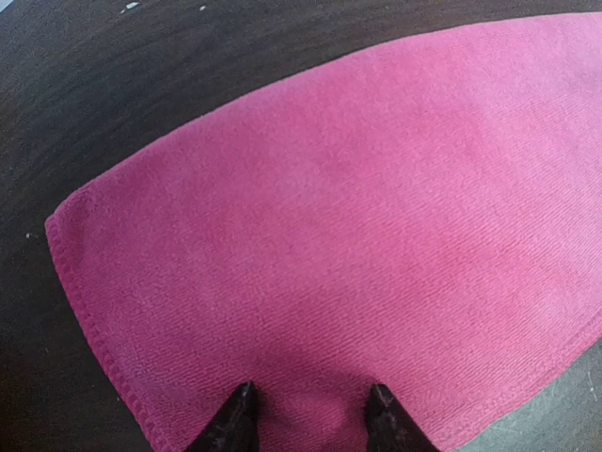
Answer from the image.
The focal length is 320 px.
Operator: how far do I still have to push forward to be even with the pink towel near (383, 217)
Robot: 0.032 m
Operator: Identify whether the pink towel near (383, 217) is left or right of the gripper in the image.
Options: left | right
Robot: right
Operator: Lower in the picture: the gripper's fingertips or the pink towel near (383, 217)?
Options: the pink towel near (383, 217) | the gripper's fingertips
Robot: the gripper's fingertips
